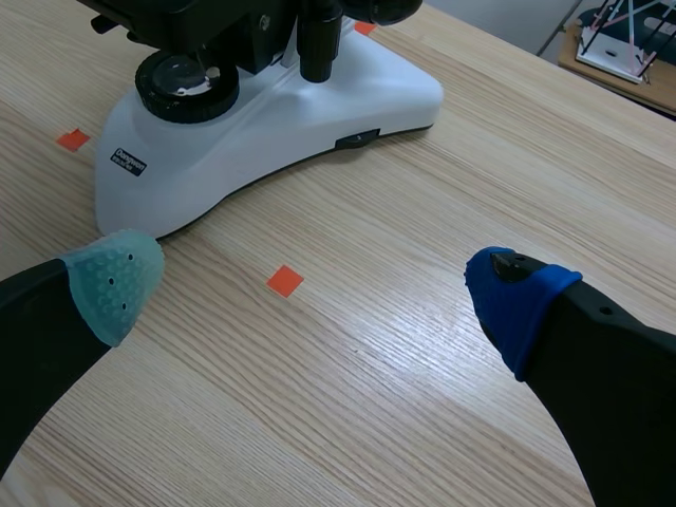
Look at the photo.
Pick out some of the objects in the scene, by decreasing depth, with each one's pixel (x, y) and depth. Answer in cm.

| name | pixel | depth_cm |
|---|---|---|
| orange square sticker | [73, 141] | 33.2 |
| orange square sticker | [285, 280] | 29.9 |
| white and black microscope | [235, 94] | 26.8 |

